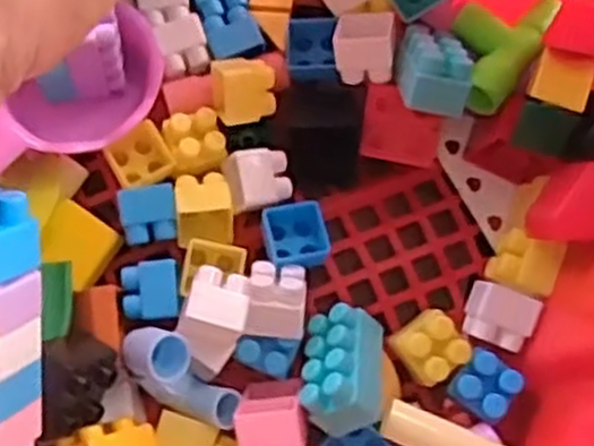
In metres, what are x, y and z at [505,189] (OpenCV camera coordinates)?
(0.090, -0.015, 0.402)

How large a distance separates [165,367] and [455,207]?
14.6 centimetres

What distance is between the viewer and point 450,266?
40.0cm

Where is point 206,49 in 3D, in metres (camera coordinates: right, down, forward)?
(-0.041, -0.077, 0.396)

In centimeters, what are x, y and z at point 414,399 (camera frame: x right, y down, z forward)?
(4.8, 7.2, 38.1)

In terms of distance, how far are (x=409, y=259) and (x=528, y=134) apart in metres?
0.072

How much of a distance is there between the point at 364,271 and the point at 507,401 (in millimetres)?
77

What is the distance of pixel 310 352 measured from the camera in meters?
0.364

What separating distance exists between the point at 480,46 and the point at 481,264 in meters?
0.093

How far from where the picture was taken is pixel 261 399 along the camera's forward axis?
36.0cm

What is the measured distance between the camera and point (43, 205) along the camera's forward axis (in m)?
0.380

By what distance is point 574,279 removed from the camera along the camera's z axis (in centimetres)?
36.2

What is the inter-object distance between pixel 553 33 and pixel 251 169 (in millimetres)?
133

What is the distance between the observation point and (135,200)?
1.213 feet

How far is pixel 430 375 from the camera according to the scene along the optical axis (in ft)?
1.209

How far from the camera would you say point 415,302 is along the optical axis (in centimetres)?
39.1

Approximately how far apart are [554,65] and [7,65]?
0.760 feet

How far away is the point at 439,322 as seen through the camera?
1.224ft
